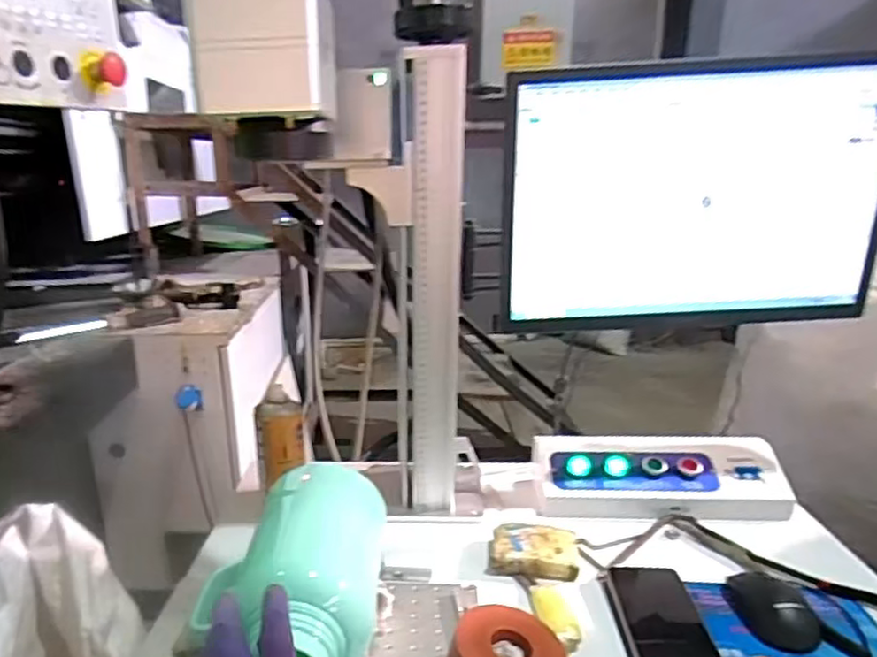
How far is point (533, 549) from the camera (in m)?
0.795
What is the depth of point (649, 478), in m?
0.887
